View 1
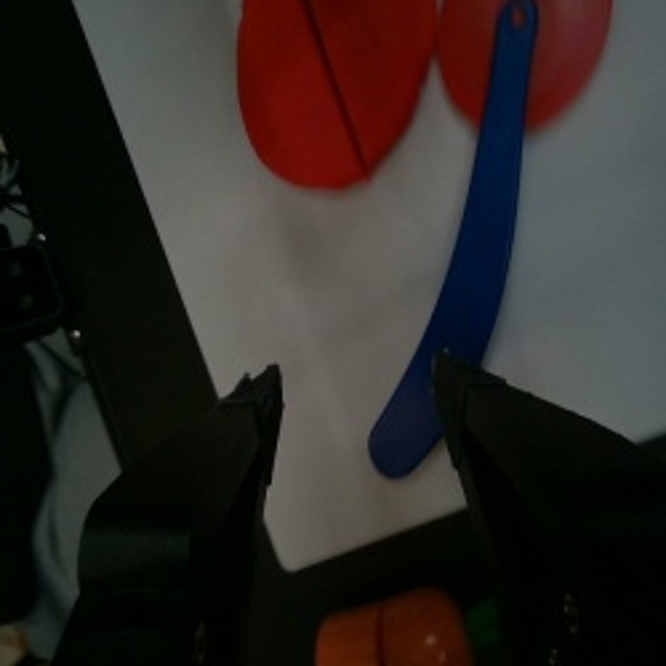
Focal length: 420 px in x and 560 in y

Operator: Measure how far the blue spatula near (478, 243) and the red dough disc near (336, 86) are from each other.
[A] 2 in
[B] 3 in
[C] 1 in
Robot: [B]
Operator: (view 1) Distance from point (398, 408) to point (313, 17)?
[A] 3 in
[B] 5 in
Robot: [B]
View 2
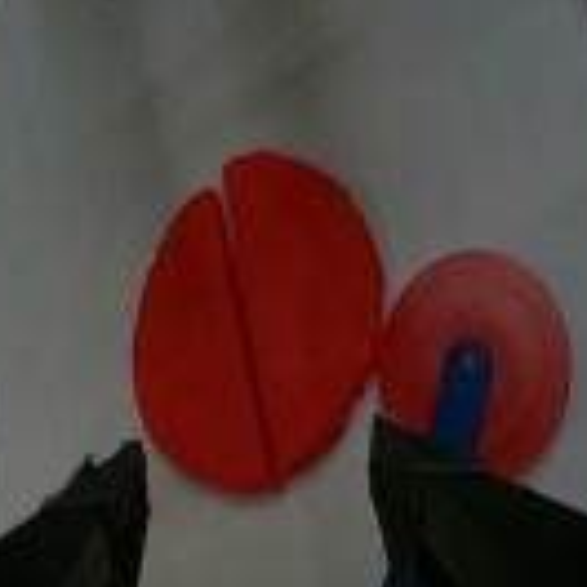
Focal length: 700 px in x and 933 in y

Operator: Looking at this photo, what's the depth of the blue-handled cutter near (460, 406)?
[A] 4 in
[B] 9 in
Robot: [B]
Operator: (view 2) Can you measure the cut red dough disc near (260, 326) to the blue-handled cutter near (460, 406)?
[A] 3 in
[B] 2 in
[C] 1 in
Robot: [A]
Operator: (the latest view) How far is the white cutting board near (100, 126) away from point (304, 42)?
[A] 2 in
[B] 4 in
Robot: [B]
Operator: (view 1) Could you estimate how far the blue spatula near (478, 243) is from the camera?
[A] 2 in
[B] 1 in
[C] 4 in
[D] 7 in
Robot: [D]
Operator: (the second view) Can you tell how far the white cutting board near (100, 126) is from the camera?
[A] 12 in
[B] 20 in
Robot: [A]
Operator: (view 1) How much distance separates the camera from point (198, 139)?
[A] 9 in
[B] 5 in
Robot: [A]
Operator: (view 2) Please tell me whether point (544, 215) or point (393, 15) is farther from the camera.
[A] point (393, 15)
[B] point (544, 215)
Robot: [A]
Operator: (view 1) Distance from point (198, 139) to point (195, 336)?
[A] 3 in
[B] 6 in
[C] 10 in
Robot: [A]
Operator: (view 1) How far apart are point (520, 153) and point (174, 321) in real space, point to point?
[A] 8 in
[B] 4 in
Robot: [A]
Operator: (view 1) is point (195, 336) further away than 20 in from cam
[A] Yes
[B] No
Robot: [B]
